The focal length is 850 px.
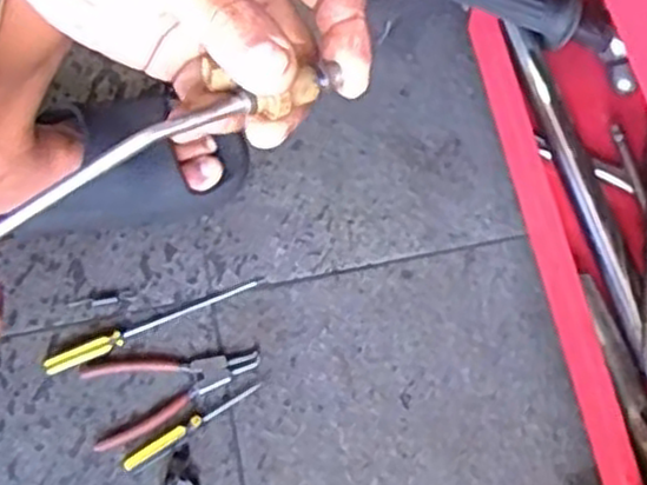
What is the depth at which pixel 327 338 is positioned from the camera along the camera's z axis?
688 mm

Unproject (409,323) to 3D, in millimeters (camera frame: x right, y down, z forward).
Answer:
(69, 65, 693)

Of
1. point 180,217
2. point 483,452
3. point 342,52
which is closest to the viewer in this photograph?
point 342,52

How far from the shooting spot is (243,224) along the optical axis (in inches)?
28.55

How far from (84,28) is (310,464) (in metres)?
0.412

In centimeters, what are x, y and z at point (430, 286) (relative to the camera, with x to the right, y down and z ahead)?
(8.8, 3.6, 70.5)

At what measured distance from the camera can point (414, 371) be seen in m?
0.677

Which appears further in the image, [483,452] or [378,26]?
[378,26]

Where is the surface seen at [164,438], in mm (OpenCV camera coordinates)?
(-121, 150, 648)

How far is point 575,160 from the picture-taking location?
2.126 ft

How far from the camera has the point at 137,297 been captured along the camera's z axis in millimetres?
700

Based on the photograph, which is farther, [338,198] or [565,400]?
[338,198]

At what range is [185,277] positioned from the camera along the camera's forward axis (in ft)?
2.323

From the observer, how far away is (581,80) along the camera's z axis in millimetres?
694

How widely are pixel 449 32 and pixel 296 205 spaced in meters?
0.221

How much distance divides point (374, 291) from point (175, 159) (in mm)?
199

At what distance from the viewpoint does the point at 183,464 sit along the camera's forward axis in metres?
0.639

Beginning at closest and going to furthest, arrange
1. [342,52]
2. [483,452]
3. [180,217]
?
[342,52] < [483,452] < [180,217]

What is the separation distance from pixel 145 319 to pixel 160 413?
0.260 ft

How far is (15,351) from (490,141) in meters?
0.437

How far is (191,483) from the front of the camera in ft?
2.074

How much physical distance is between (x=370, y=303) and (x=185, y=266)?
0.515ft
